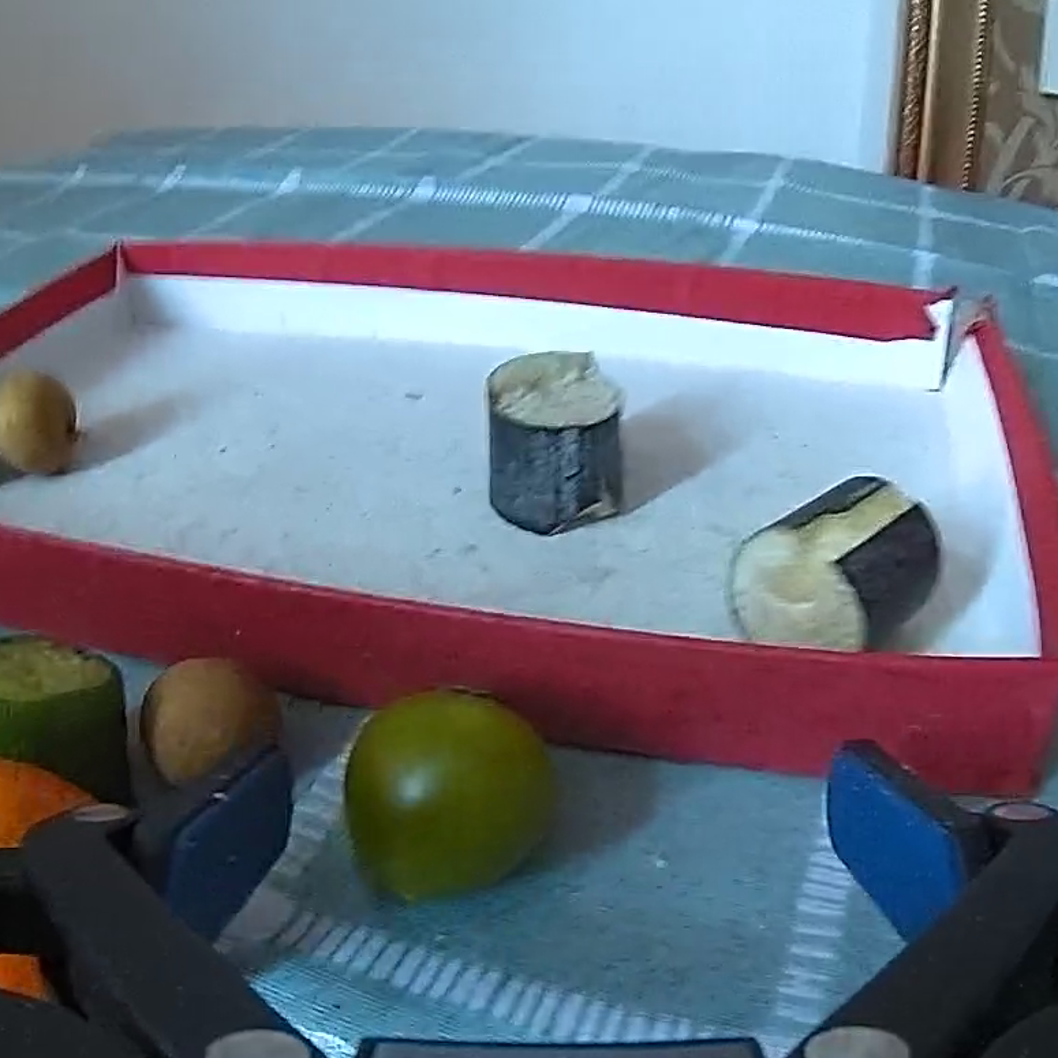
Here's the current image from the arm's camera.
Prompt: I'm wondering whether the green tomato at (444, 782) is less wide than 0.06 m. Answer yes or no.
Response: Yes.

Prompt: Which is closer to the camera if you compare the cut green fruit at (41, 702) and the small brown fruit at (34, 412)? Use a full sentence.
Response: Measured from the camera, the closer of the cut green fruit at (41, 702) and the small brown fruit at (34, 412) is the cut green fruit.

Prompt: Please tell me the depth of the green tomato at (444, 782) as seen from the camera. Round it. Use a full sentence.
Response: Looking through the camera, the green tomato at (444, 782) is about 15 cm away.

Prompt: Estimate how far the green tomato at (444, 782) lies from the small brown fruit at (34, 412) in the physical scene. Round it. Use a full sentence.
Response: The distance of the small brown fruit at (34, 412) from the green tomato at (444, 782) is about 19 cm.

